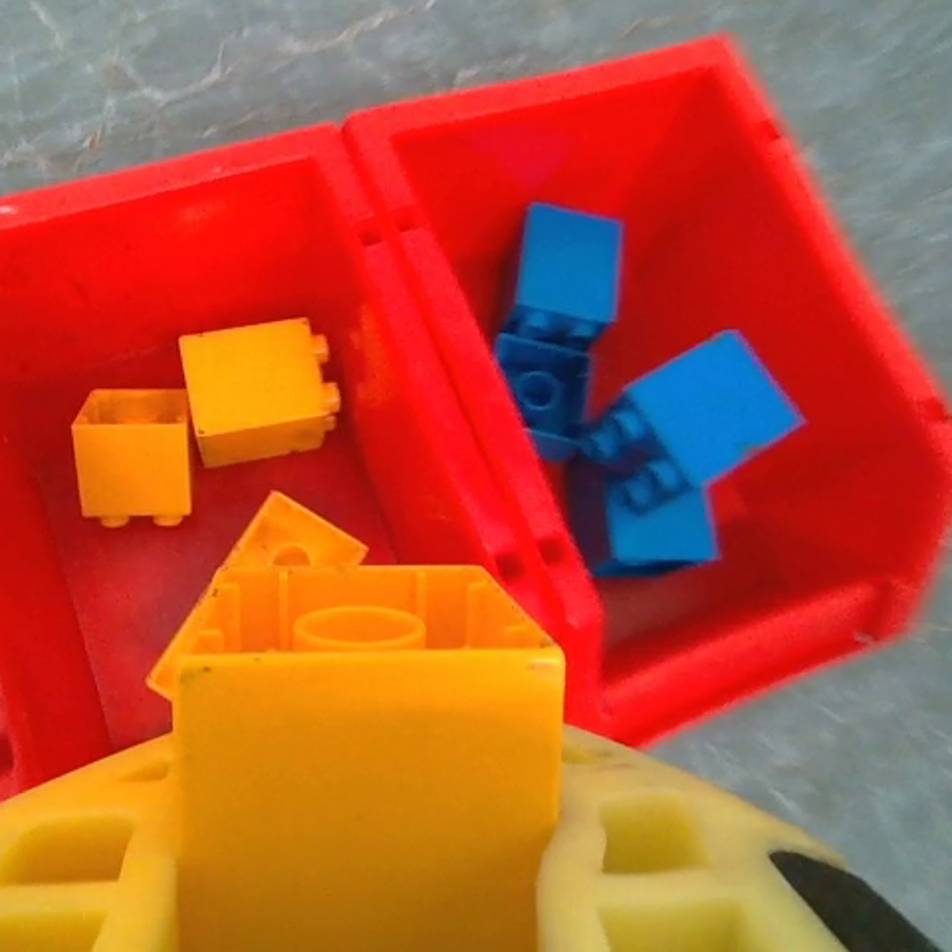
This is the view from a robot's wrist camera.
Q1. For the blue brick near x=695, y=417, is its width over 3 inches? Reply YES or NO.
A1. NO

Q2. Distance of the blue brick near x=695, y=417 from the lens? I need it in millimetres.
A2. Roughly 202 millimetres.

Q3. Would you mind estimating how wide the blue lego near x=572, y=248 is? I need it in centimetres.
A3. Looks like 3.2 centimetres.

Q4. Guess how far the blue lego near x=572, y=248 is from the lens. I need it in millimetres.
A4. Somewhere near 249 millimetres.

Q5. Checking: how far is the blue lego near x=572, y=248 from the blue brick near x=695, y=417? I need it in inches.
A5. Around 3.0 inches, point to point.

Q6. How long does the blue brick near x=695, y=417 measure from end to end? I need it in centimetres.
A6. 4.8 centimetres.

